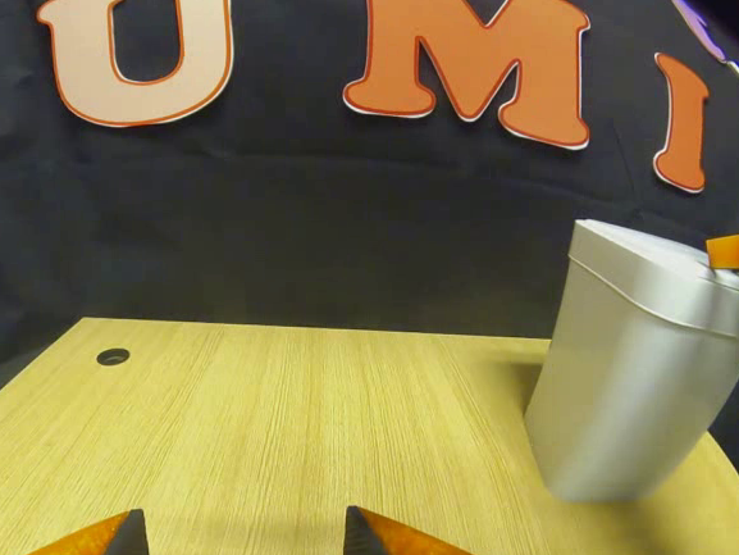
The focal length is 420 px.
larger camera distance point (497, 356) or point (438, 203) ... point (497, 356)
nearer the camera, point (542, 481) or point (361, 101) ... point (542, 481)
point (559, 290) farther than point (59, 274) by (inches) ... 5.6
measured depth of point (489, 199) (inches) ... 21.8
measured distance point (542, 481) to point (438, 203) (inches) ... 16.0
